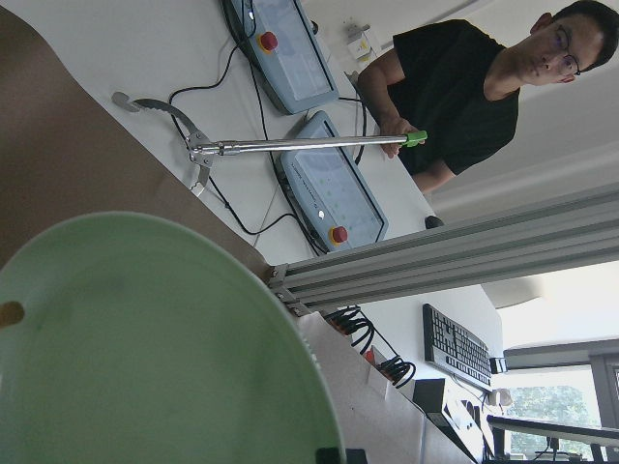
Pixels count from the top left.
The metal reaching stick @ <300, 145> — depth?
About 76.1 centimeters
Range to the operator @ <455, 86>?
About 135.1 centimeters
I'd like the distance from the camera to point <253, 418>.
About 21.1 centimeters
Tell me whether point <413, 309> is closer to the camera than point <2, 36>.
No
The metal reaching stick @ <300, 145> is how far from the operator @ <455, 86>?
About 80.0 centimeters
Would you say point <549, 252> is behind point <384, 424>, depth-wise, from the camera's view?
No
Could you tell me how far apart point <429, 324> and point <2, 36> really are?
About 101.0 centimeters
